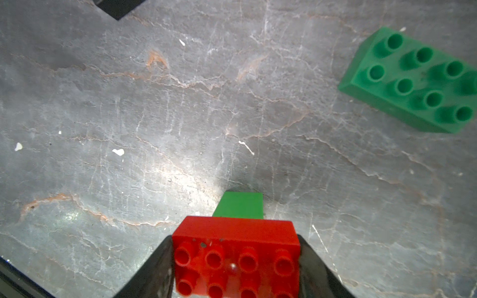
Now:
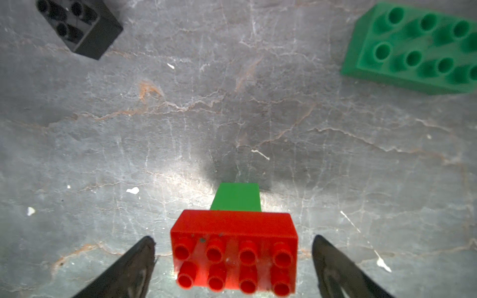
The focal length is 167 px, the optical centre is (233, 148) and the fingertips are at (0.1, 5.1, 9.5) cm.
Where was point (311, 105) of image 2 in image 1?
[304, 111]
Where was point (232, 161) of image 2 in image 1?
[218, 147]
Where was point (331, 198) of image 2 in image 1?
[306, 209]
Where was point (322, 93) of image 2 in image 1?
[316, 103]
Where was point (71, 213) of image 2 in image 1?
[55, 159]
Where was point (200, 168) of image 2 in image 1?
[187, 146]
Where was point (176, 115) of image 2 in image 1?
[175, 89]
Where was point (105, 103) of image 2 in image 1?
[114, 62]
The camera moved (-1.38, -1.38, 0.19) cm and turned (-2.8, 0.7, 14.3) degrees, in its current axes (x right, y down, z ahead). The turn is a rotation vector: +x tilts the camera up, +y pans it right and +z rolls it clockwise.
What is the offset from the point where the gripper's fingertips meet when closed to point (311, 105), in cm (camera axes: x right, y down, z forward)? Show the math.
Same point in image 1: (304, 111)
Lens distortion: small
With the camera's turn undone = (304, 111) rotated by (2.8, -0.7, -14.3) degrees = (290, 86)
Shift in x = 290 - 311 = -21 px
Pixels from centre = 290 - 233 = 57 px
Depth = (focal length * move right - pixels from centre * move ahead) / shift = (167 * (-1.38) - 57 * 0.19) / (-21) = (-230.46 - 10.83) / (-21) = -241.29 / (-21) = 11.5 cm
Right of the camera: about 5.3 cm
Down from the camera: about -2.8 cm
Offset = (right, down, depth) - fingertips = (5.3, -2.8, 11.5) - (0.1, 5.1, 9.5) = (5.2, -7.9, 2.0) cm
Would closing now pinch that exact spot? no
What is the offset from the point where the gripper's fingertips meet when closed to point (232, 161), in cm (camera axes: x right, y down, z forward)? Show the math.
Same point in image 1: (218, 147)
Lens distortion: small
With the camera's turn undone = (218, 147) rotated by (2.8, -0.7, -14.3) degrees = (215, 143)
Shift in y = 143 - 161 = -18 px
Pixels from centre = 143 - 148 = -5 px
Depth = (focal length * move down - pixels from centre * move ahead) / shift = (167 * (-1.38) - (-5) * 0.19) / (-18) = (-230.46 - (-0.95)) / (-18) = -229.51 / (-18) = 12.8 cm
Right of the camera = (x - centre x) * depth / focal length = (232 - 233) * 12.8 / 167 = -0.1 cm
Down from the camera = (y - centre y) * depth / focal length = (161 - 148) * 12.8 / 167 = 1.0 cm
Offset = (right, down, depth) - fingertips = (-0.1, 1.0, 12.8) - (0.1, 5.1, 9.5) = (-0.2, -4.1, 3.3) cm
Would closing now pinch that exact spot? no
